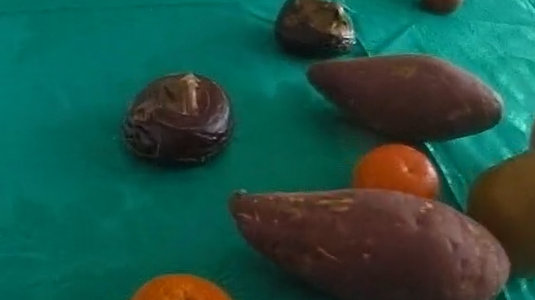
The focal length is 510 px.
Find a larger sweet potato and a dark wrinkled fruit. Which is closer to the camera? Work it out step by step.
Larger sweet potato: pixel (371, 251), depth ~ 13.6 cm
Dark wrinkled fruit: pixel (179, 119), depth ~ 17.9 cm
Compare the depths: 13.6 < 17.9
Answer: larger sweet potato
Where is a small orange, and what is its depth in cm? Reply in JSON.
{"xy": [396, 171], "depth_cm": 16.8}
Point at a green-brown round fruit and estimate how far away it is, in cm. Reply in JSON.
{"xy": [530, 210], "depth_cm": 14.8}
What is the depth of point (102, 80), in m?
0.22
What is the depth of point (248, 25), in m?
0.26
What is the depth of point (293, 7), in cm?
23.9
